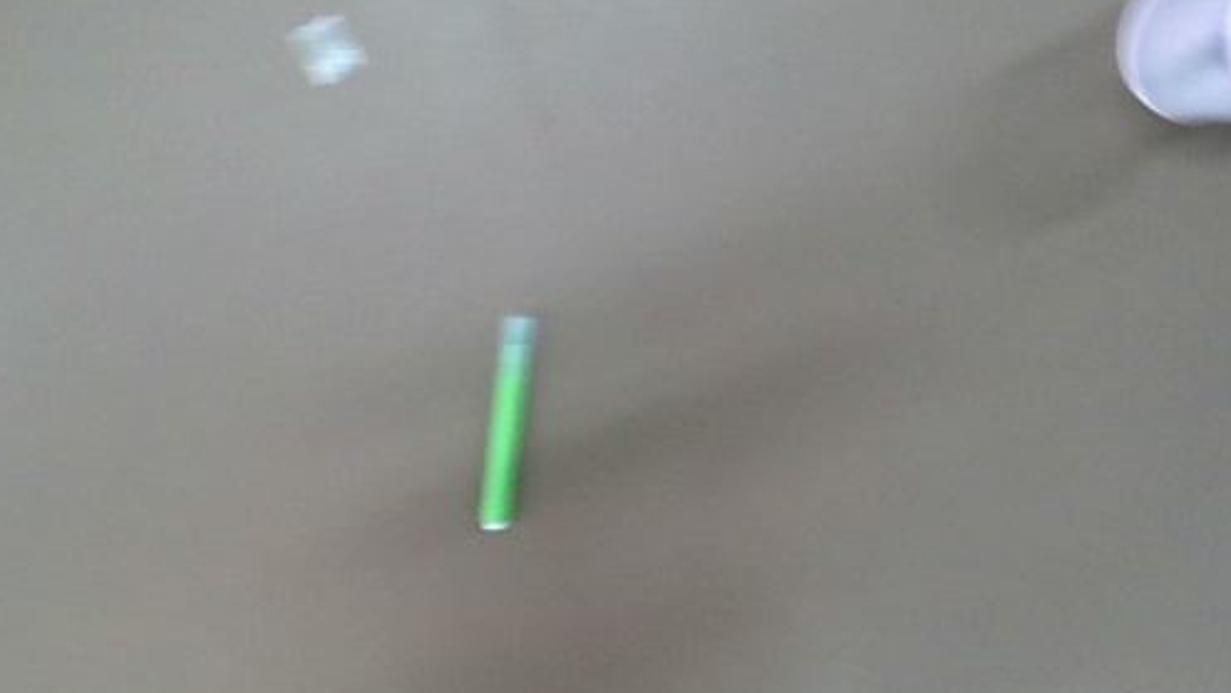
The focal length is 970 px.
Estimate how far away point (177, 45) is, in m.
0.517
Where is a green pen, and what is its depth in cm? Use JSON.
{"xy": [514, 346], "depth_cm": 55.5}
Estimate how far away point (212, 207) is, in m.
0.543
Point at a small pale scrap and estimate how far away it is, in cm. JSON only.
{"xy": [328, 48], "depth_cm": 51.5}
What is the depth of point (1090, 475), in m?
0.568
